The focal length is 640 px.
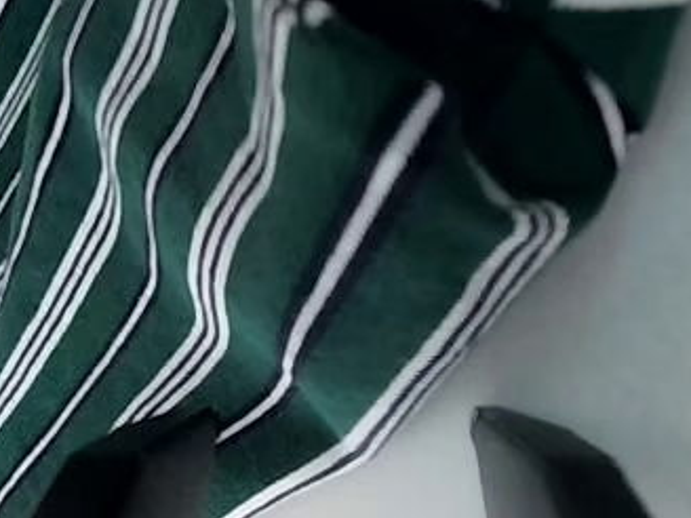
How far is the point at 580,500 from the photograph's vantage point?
0.066 meters

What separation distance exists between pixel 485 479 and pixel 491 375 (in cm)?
1.6

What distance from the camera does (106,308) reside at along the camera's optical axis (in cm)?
14.2

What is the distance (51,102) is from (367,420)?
0.386 ft

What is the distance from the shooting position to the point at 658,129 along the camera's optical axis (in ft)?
0.295

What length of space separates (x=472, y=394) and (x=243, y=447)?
0.045m

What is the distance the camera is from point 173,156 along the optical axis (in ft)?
0.409

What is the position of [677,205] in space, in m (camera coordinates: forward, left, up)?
(0.089, -0.044, 0.007)

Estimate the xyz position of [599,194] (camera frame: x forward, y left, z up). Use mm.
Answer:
(92, -35, 8)

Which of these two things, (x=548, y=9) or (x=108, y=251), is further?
(x=108, y=251)

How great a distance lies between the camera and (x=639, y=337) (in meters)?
0.088

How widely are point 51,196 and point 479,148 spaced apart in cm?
11.3

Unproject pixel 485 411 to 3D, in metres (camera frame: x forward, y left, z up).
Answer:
(0.088, -0.020, -0.022)

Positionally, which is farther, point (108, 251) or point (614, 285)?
point (108, 251)

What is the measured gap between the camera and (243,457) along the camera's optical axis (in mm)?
113

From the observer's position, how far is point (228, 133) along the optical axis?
0.116m

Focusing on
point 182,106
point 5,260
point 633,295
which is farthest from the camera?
point 5,260

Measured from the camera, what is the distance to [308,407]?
105 millimetres

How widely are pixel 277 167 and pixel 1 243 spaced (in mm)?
124

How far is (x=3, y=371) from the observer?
0.565 ft

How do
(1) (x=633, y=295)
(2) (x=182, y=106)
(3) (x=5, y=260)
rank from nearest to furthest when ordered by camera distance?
(1) (x=633, y=295)
(2) (x=182, y=106)
(3) (x=5, y=260)

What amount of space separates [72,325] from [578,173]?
11.8 cm
